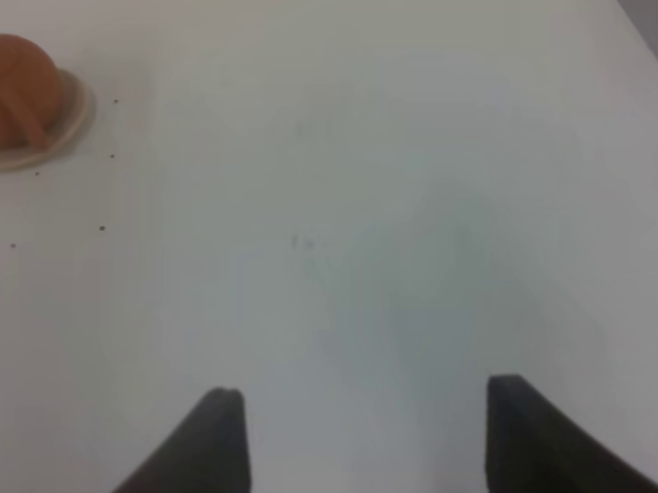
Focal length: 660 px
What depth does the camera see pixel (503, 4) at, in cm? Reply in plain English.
Its depth is about 55 centimetres.

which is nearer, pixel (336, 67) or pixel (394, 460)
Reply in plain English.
Going with pixel (394, 460).

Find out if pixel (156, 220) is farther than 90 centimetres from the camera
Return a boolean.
false

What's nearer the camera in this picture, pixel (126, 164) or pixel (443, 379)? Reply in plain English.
Pretty sure it's pixel (443, 379).

